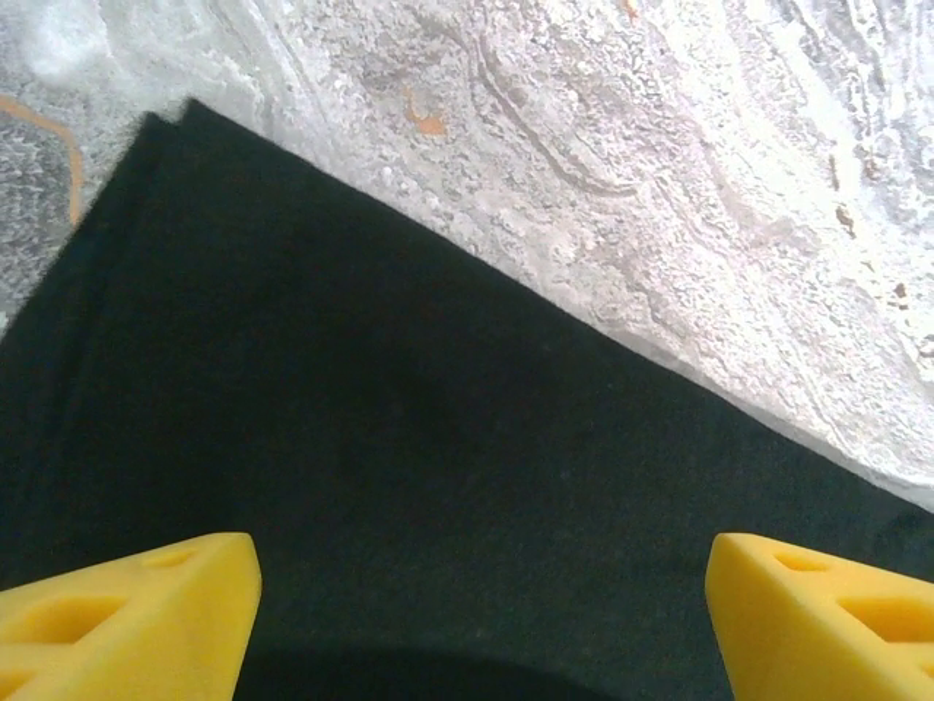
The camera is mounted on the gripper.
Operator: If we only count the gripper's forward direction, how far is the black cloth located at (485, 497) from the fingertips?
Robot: about 3.6 centimetres
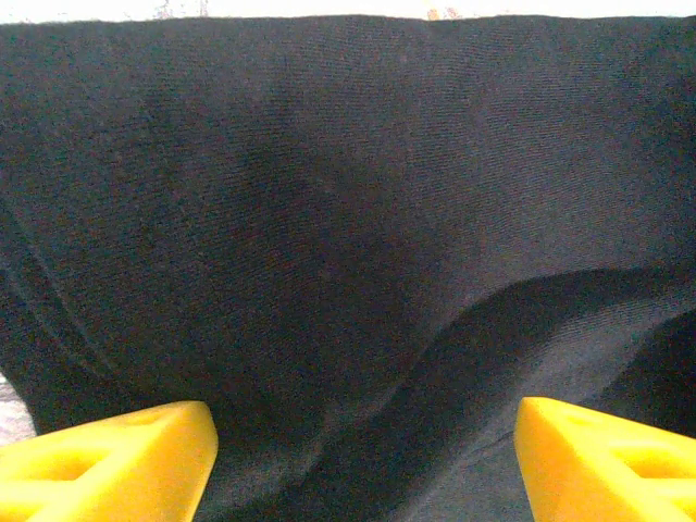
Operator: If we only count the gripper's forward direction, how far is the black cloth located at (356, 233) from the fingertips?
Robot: about 2.6 centimetres
